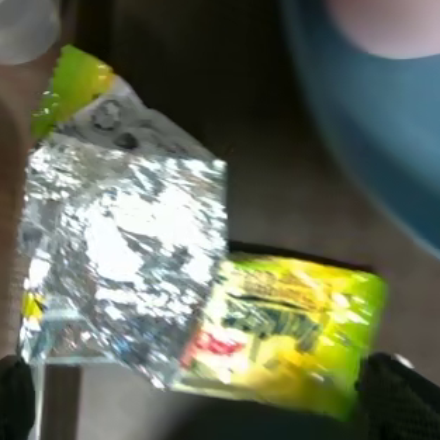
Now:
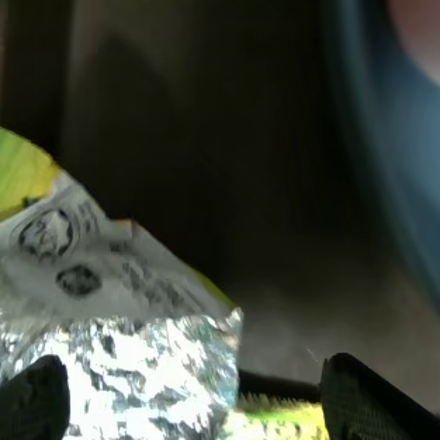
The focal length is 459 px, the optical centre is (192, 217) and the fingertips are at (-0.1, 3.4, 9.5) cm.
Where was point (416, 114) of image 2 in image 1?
[340, 66]
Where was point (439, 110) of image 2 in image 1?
[357, 66]
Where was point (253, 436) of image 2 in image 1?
[239, 280]
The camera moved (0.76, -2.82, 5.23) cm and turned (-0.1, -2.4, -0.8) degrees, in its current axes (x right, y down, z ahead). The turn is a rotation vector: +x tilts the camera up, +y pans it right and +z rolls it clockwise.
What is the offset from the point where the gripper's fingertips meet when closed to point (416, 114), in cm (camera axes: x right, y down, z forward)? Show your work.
Same point in image 1: (340, 66)
Lens distortion: small
Without the rotation = (340, 66) rotated by (0.1, 2.4, 0.8) degrees = (364, 65)
Shift in x = 364 − 416 = -52 px
Pixels from centre = 364 − 192 = 172 px
Depth = (focal length × move right − pixels from centre × move ahead) ÷ shift = (459 × 0.76 − 172 × 5.23) ÷ (-52) = (348.84 − 899.56) ÷ (-52) = -550.72 ÷ (-52) = 10.6 cm
Right of the camera = (x − centre x) × depth ÷ focal length = (416 − 192) × 10.6 ÷ 459 = 5.2 cm
Down from the camera = (y − centre y) × depth ÷ focal length = (114 − 217) × 10.6 ÷ 459 = -2.4 cm
Offset = (right, down, depth) − fingertips = (5.2, -2.4, 10.6) − (-0.1, 3.4, 9.5) = (5.3, -5.8, 1.1) cm
Would the fingertips close on that exact spot? no
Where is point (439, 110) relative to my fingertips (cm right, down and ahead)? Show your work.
Same point in image 1: (357, 66)
Lens distortion: small
Without the rotation = (357, 66) rotated by (0.1, 2.4, 0.8) degrees = (381, 65)
Shift in x = 381 − 439 = -58 px
Pixels from centre = 381 − 192 = 189 px
Depth = (focal length × move right − pixels from centre × move ahead) ÷ shift = (459 × 0.76 − 189 × 5.23) ÷ (-58) = (348.84 − 988.47) ÷ (-58) = -639.63 ÷ (-58) = 11.0 cm
Right of the camera = (x − centre x) × depth ÷ focal length = (439 − 192) × 11.0 ÷ 459 = 5.9 cm
Down from the camera = (y − centre y) × depth ÷ focal length = (110 − 217) × 11.0 ÷ 459 = -2.6 cm
Offset = (right, down, depth) − fingertips = (5.9, -2.6, 11.0) − (-0.1, 3.4, 9.5) = (6.0, -6.0, 1.5) cm
Would the fingertips close on that exact spot? no
